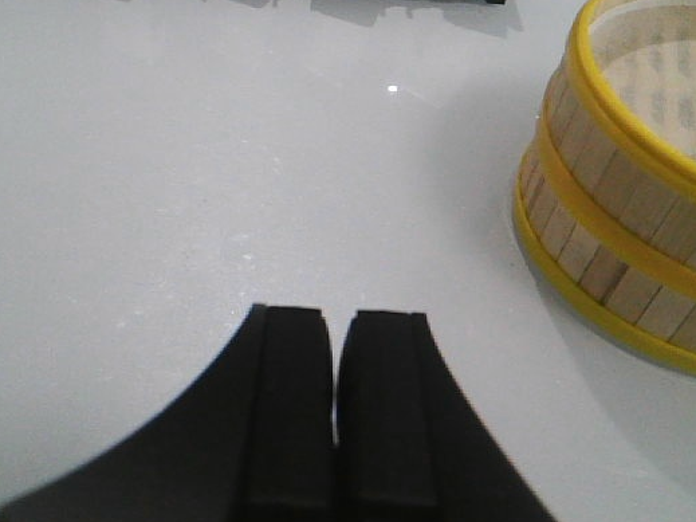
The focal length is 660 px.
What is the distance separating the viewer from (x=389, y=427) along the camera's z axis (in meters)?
0.088

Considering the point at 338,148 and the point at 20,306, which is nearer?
the point at 20,306

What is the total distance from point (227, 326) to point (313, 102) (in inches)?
8.10

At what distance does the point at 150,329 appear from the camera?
35.7 centimetres

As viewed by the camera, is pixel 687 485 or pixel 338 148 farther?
pixel 338 148

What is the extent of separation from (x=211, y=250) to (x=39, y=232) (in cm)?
10.1

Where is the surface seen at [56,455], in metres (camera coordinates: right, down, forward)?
(-0.134, 0.089, 0.312)

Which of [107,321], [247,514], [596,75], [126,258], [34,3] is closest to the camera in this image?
[247,514]

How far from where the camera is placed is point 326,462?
0.082 meters

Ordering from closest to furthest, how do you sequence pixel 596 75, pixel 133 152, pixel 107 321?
pixel 596 75 < pixel 107 321 < pixel 133 152

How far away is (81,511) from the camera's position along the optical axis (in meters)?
0.067

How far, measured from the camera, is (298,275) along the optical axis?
0.388 m

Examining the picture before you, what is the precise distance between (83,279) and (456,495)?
336mm

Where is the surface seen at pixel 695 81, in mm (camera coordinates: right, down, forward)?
(201, -104, 381)

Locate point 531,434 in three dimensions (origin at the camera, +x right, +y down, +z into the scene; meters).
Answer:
(0.092, 0.086, 0.341)

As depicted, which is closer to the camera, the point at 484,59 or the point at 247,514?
the point at 247,514

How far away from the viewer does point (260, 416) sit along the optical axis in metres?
0.088

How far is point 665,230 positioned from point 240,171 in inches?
10.12

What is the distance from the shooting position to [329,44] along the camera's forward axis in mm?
540

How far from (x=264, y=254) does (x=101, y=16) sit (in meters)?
0.289

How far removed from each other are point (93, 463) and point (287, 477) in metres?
0.022

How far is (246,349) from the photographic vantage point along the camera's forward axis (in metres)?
0.101

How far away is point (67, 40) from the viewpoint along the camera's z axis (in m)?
0.509
